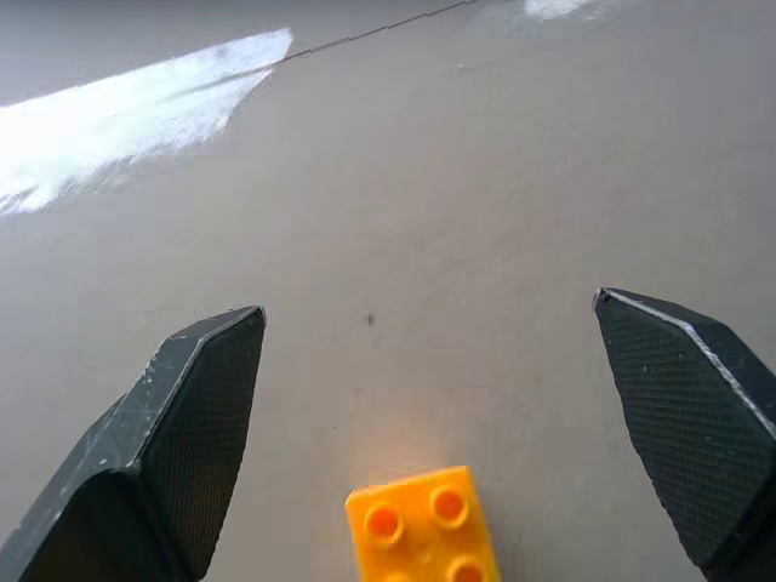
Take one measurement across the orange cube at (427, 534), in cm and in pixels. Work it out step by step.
Real size ≈ 3.0 cm
Edge pixels: (356, 551), (485, 522)
Apparent size = √((485 - 356)² + (551 - 522)²) = 132 px
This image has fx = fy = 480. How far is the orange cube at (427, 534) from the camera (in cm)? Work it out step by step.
Distance from the camera = focal length × real size / apparent size = 480 × 3.0 / 132 = 10.9 cm
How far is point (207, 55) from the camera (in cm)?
23.1
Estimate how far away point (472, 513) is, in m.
0.11
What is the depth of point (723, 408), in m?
0.06
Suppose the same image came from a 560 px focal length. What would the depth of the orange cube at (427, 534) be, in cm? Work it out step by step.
Distance from the camera = focal length × real size / apparent size = 560 × 3.0 / 132 = 12.7 cm
